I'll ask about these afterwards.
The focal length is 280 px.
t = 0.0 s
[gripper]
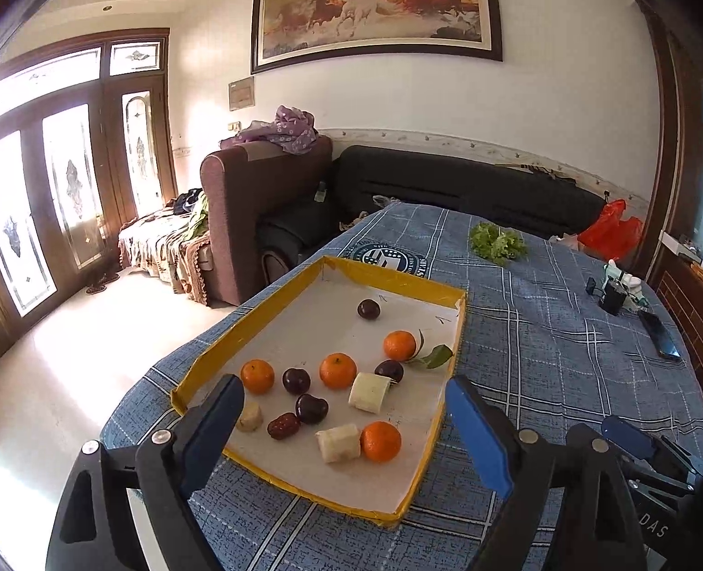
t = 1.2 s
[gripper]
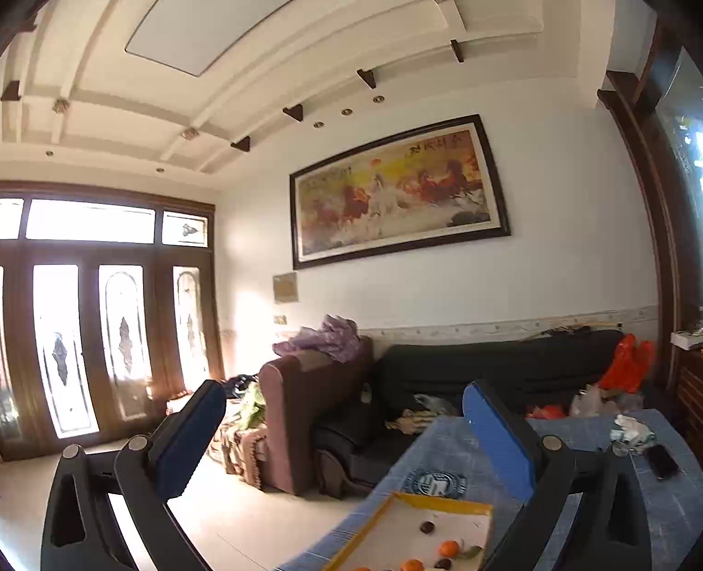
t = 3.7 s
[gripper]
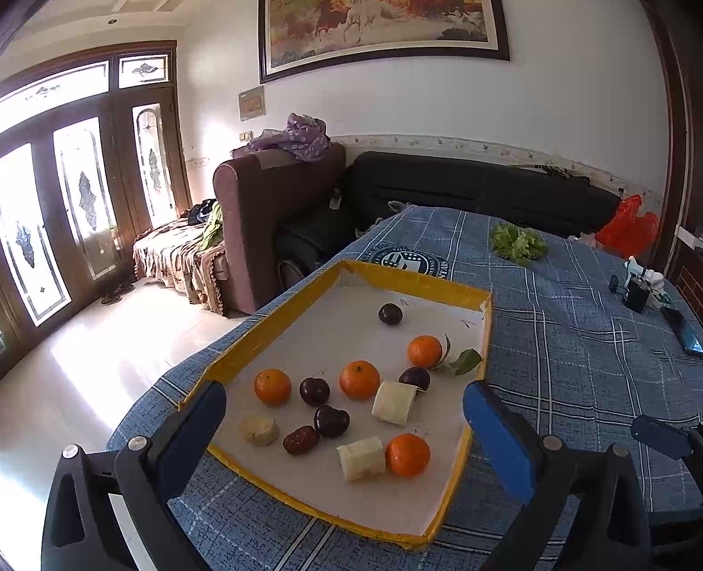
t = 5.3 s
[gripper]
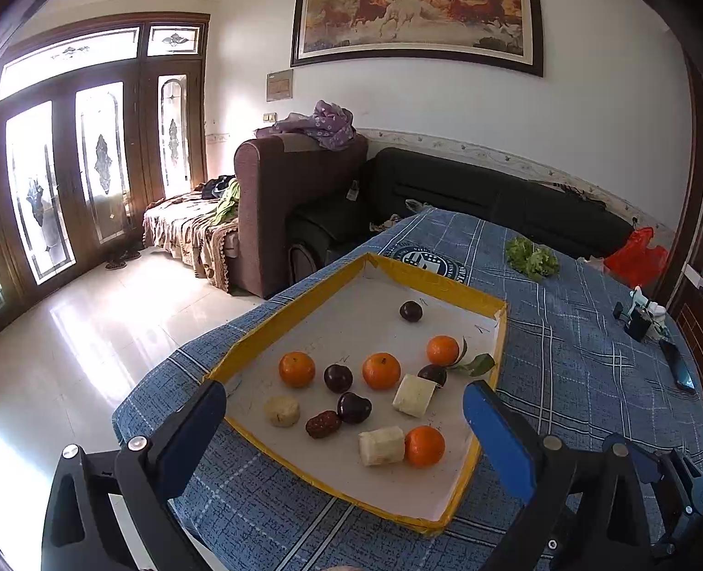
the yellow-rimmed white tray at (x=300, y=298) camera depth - 323 mm
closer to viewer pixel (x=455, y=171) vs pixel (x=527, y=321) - pixel (x=527, y=321)
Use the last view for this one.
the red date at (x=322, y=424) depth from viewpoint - 213 mm
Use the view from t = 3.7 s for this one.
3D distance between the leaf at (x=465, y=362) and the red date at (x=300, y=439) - 169 mm
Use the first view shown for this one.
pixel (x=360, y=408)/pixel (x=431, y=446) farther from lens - pixel (x=360, y=408)
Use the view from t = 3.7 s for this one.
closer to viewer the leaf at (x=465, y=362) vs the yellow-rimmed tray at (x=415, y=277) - the leaf
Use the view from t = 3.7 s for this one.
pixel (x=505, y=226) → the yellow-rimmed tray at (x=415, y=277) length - 362 mm
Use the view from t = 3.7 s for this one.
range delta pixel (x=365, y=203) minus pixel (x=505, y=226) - 1096 mm
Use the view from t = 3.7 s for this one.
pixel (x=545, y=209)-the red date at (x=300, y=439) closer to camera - the red date at (x=300, y=439)
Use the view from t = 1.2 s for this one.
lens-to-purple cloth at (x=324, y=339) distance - 1689 mm
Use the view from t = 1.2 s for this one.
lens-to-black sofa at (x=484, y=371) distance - 1582 mm
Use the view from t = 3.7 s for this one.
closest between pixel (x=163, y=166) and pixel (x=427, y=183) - pixel (x=427, y=183)
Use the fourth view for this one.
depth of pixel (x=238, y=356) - 250 mm
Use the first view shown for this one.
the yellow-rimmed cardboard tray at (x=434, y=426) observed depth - 205 mm
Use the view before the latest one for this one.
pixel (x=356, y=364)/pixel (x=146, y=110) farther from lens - pixel (x=146, y=110)
